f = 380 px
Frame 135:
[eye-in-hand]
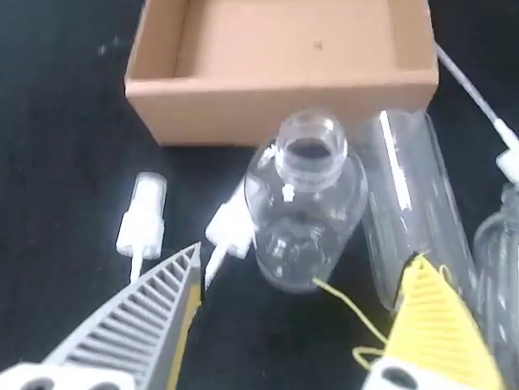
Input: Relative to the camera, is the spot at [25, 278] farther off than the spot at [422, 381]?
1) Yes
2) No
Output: 1)
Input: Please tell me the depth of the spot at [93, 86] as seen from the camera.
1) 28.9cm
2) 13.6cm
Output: 1)
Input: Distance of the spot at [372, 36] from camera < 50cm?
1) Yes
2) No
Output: 1)
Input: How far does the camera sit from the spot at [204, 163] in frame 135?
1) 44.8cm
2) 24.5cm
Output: 2)
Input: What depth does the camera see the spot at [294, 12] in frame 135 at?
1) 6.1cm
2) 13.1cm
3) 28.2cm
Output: 3)
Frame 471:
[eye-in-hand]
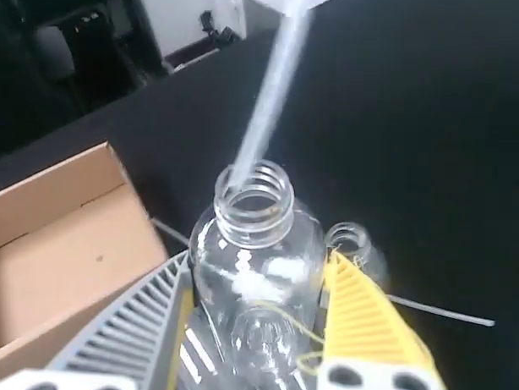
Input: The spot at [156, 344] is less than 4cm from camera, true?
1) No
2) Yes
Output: 1)
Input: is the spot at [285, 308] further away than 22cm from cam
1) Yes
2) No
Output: 2)
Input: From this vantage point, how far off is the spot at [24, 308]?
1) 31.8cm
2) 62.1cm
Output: 1)
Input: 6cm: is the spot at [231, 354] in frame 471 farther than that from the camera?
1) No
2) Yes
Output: 2)
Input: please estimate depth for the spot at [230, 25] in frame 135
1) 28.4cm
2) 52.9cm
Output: 1)
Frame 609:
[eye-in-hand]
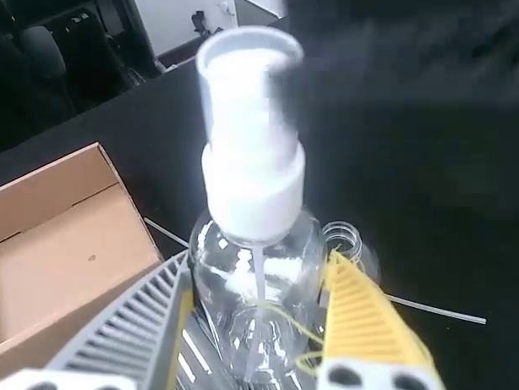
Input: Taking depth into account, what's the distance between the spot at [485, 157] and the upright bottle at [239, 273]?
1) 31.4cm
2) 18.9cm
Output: 1)
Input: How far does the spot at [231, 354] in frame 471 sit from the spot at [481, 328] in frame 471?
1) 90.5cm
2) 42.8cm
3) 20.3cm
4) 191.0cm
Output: 3)
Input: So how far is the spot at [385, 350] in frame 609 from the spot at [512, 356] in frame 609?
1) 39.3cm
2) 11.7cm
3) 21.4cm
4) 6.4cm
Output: 3)
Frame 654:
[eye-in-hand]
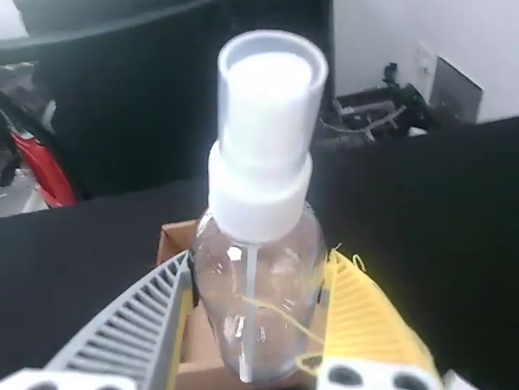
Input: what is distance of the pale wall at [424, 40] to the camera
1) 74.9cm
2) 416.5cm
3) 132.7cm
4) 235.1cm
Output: 3)
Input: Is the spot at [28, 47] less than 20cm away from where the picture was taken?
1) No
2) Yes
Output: 1)
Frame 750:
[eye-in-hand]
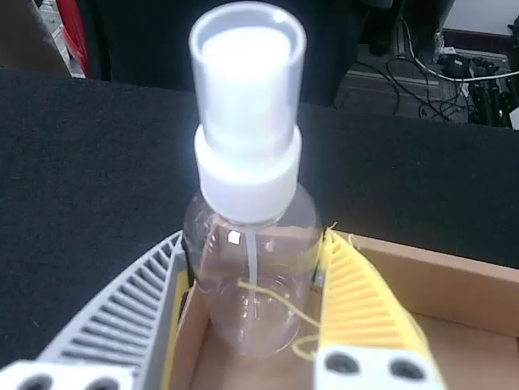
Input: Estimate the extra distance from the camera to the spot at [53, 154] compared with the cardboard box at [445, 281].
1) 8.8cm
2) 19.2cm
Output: 1)
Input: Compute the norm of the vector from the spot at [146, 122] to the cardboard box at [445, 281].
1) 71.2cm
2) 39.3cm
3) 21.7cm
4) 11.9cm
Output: 3)
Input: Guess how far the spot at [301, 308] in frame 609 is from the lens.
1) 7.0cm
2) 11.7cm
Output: 2)
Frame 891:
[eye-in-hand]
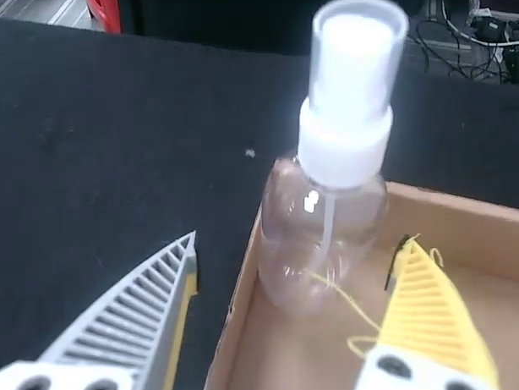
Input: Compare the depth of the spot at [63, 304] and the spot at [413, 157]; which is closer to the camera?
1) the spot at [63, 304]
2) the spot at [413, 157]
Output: 1)
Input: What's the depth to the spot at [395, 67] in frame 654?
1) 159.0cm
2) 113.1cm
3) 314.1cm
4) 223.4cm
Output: 1)
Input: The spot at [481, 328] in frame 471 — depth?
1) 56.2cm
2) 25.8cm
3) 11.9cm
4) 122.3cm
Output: 2)
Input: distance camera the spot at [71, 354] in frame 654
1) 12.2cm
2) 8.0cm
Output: 2)
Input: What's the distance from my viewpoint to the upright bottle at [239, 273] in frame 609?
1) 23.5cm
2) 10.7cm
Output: 2)
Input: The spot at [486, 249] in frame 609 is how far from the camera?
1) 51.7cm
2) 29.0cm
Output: 2)
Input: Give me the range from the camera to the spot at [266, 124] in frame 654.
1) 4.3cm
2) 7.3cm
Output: 2)
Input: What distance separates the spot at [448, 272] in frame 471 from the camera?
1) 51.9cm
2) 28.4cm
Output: 2)
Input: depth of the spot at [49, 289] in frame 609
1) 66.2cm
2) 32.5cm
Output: 2)
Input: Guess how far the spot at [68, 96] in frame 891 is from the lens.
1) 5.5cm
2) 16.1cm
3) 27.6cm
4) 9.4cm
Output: 3)
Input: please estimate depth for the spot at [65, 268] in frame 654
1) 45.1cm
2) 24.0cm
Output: 1)
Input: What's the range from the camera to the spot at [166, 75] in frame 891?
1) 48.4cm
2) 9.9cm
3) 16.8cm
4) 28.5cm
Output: 4)
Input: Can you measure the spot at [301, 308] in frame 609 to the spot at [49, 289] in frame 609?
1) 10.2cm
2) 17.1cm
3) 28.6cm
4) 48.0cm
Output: 3)
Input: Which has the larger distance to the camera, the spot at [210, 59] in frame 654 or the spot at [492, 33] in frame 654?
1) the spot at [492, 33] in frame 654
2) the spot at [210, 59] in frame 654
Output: 1)
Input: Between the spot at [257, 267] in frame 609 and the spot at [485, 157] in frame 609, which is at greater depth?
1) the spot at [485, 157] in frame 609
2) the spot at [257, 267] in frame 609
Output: 1)
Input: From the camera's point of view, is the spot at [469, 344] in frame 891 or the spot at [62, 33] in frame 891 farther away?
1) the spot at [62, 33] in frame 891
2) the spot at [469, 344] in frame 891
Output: 1)
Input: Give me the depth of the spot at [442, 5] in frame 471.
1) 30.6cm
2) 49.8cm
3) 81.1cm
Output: 2)
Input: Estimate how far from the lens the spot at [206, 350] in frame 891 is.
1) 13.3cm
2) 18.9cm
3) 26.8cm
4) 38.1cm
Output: 2)
